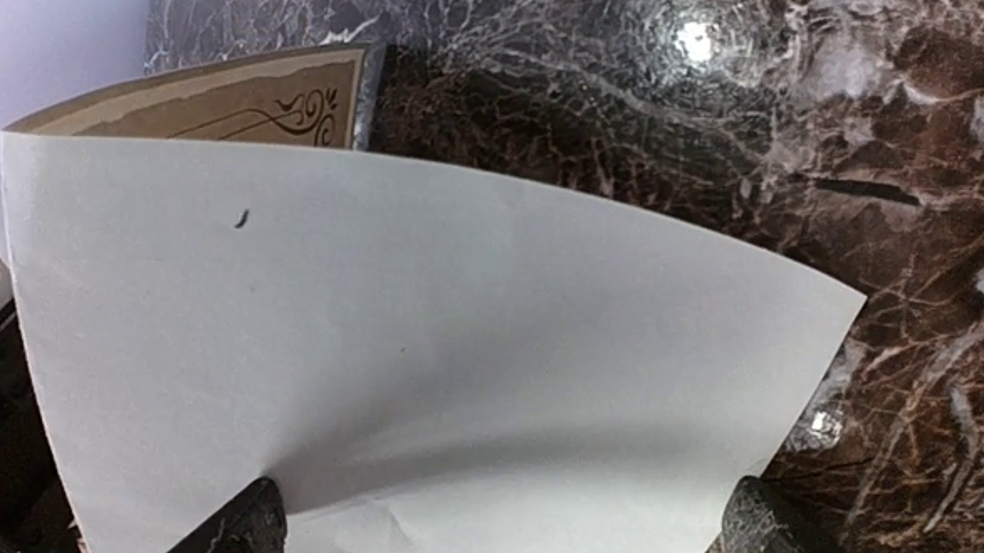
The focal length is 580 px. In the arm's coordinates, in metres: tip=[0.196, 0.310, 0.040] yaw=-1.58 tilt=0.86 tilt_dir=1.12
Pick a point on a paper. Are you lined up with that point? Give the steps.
Paper: pixel (506, 389)
Where the gripper would land if it went straight down: (555, 487)
Gap right in the image ≈ -0.002 m
Gap up in the image ≈ 0.024 m
Image right, in the arm's axes = (cos(yaw), sin(yaw)) = (cos(-1.58), sin(-1.58)) = (-0.009, -1.000)
Image up, in the arm's axes = (-sin(yaw), cos(yaw)) = (1.000, -0.009)
Move = gap right × image right + gap up × image up = -0.002 × (-0.009, -1.000) + 0.024 × (1.000, -0.009) = (0.024, 0.002) m
New position = tip + move = (0.196, 0.310) + (0.024, 0.002) = (0.220, 0.312) m
Length of the move = √(0.024² + 0.002²) = 0.024 m
Lined up (within 0.02 m)? 0.024 ≥ 0.02, so no
